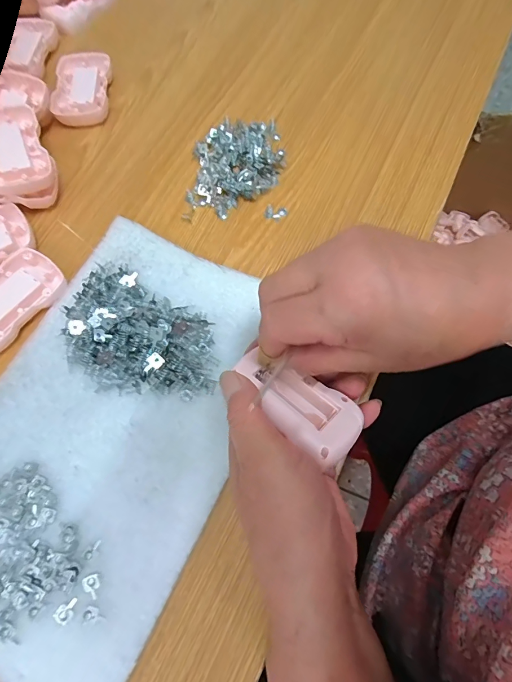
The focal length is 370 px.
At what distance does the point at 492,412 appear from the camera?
355mm

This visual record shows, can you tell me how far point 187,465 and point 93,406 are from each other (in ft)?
0.272

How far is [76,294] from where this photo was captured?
11.39 inches

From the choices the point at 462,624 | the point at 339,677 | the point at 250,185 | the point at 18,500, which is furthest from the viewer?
the point at 250,185

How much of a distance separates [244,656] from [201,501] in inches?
3.68

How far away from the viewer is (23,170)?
1.033 ft

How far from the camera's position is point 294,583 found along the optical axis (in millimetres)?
168

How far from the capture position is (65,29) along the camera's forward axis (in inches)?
16.83

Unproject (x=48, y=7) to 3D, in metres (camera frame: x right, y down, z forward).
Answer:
(-0.238, -0.382, 0.419)

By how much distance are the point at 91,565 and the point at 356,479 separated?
33.36 inches

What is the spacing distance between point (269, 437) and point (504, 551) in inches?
6.12

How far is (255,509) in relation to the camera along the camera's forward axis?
177 millimetres

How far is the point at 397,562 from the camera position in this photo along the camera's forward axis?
0.306 meters

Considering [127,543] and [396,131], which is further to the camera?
[396,131]

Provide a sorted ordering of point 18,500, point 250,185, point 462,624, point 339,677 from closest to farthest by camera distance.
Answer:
point 339,677 < point 462,624 < point 18,500 < point 250,185

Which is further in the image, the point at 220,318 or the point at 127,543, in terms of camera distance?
the point at 220,318

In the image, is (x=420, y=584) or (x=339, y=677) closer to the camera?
(x=339, y=677)

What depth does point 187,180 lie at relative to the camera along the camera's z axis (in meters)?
0.347

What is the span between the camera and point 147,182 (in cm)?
35.2

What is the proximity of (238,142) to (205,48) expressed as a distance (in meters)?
0.162

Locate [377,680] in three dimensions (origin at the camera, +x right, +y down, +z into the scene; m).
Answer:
(0.062, 0.172, 0.185)

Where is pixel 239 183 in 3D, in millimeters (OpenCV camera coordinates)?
(-15, -145, 337)

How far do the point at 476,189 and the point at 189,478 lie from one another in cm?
108.4
